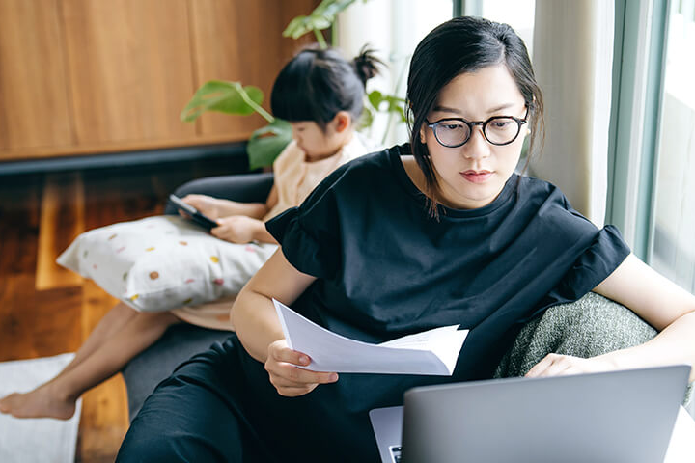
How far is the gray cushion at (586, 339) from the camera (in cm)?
117.0
